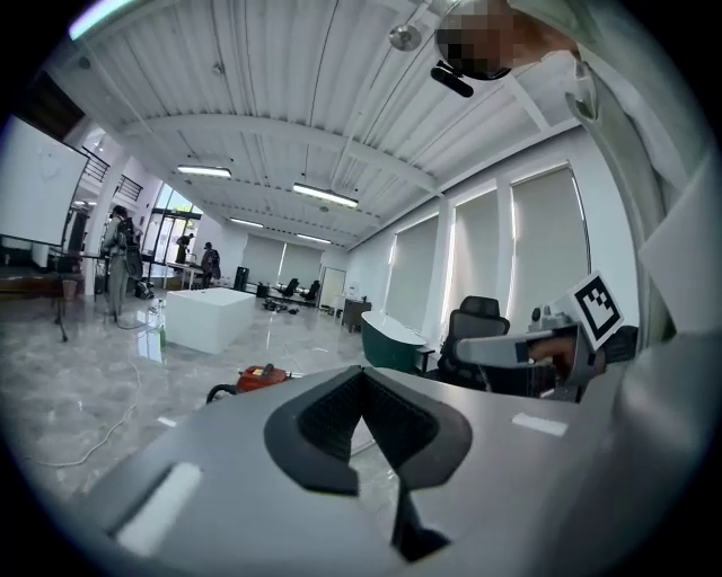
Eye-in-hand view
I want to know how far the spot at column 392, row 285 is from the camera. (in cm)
375.9 cm
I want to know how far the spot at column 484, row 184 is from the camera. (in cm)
168.5 cm
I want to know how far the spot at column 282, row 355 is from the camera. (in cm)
198.7 cm
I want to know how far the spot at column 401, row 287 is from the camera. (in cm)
341.4 cm
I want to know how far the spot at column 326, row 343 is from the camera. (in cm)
287.9 cm
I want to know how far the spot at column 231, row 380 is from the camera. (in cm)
118.8 cm
